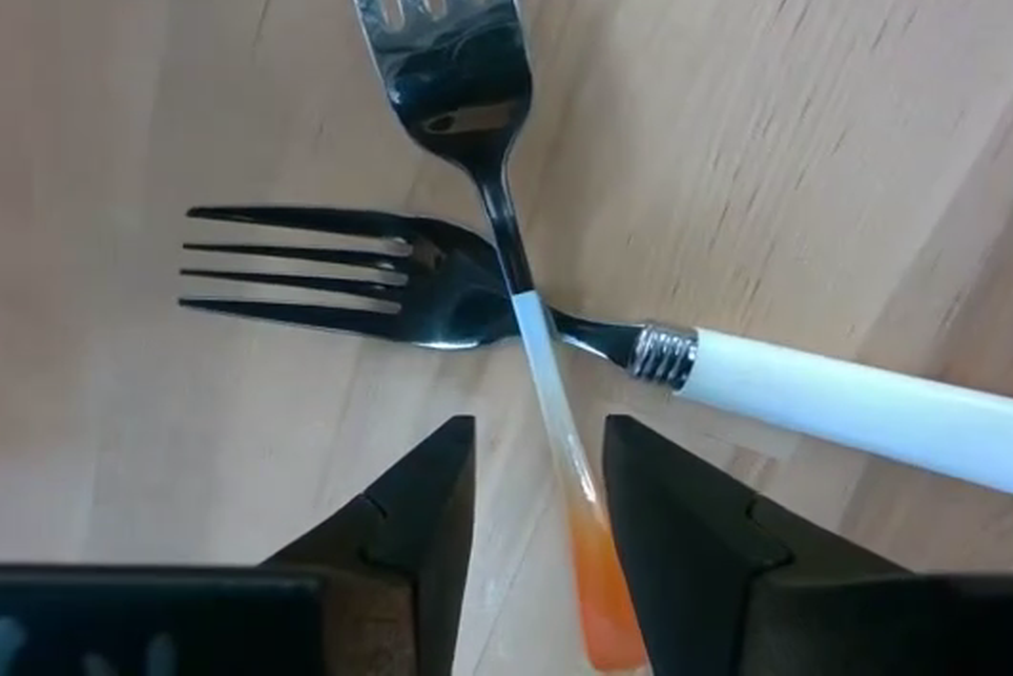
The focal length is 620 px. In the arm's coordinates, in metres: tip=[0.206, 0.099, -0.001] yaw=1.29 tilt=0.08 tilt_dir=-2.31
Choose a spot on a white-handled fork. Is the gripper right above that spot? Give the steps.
White-handled fork: at (832, 392)
Spot straight below the gripper: (548, 414)
Gap right in the picture ≈ 0.052 m
Gap up in the picture ≈ 0.007 m
Picture right, in the arm's axes = (cos(yaw), sin(yaw)) = (cos(1.29), sin(1.29)) = (0.277, 0.961)
Picture up, in the arm's axes = (-sin(yaw), cos(yaw)) = (-0.961, 0.277)
Move = gap right × picture right + gap up × picture up = 0.052 × (0.277, 0.961) + 0.007 × (-0.961, 0.277) = (0.008, 0.052) m
Goal = tip + move = (0.206, 0.099) + (0.008, 0.052) = (0.214, 0.151) m
Length of the move = √(0.008² + 0.052²) = 0.053 m
Lined up (within 0.02 m)? 0.053 ≥ 0.02, so no
